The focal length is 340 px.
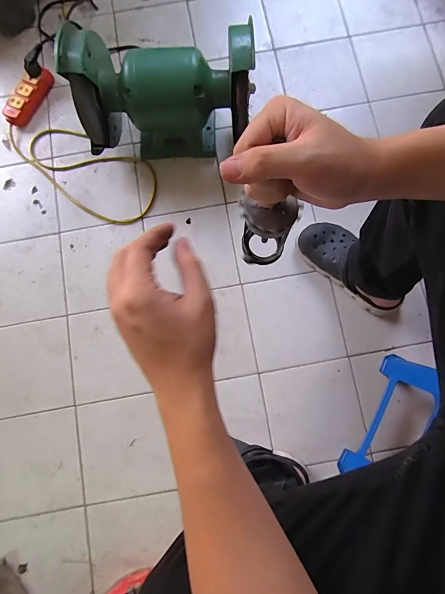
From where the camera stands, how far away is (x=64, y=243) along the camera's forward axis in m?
0.822

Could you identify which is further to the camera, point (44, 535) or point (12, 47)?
point (12, 47)

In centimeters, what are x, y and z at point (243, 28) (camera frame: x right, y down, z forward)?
(4.0, -49.7, 63.2)

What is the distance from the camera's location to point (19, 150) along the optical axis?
866 mm

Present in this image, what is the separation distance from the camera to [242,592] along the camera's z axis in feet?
0.688

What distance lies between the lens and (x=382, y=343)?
742mm

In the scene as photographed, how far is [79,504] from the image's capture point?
2.322ft

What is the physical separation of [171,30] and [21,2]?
0.373 m

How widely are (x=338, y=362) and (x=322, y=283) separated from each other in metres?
0.176

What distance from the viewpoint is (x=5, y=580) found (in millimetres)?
682

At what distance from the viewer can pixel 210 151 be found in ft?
2.712

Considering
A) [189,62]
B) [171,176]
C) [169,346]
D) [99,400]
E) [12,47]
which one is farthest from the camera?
[12,47]

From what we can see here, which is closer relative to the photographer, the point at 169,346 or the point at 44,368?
the point at 169,346

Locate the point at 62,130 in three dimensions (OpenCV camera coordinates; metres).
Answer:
(-0.398, -0.413, 0.862)

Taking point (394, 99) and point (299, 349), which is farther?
point (394, 99)

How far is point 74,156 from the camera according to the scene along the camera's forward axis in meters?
0.858

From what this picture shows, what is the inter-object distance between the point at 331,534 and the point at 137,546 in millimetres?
546

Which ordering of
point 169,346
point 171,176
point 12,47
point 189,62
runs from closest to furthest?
point 169,346 < point 189,62 < point 171,176 < point 12,47

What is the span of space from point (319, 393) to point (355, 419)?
8.9 cm

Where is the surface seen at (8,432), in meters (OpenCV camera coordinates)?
(-0.444, 0.281, 0.727)

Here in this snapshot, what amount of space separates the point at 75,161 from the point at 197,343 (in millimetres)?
790

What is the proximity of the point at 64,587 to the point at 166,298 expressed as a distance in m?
0.767

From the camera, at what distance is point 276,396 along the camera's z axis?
0.740 metres
